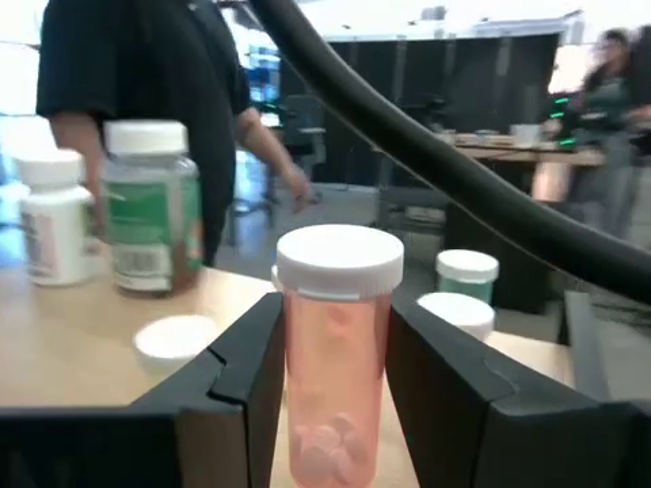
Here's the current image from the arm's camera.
Q: Check the photo: how much farther is the spot at (26,25) than the spot at (137,182)?
A: 154 in
Q: Check: the spot at (640,82) nearer than 60 in to camera? Write 1 for yes and 0 for no.
A: 0
Q: Give me the range from the camera to the spot at (335,464).
A: 4 in
Q: Along the viewing direction, how far away is the spot at (634,201)?
A: 114 in
Q: Compute the depth of the spot at (324,346) in camera coordinates.
A: 4 in
Q: How far do you reckon the spot at (634,201) is from the spot at (187,252)?
A: 131 in
Q: What depth would a depth sensor at the camera report for the spot at (187,252)?
A: 12 in
Q: distance from the spot at (324,346) to the spot at (640,82)?
A: 129 in
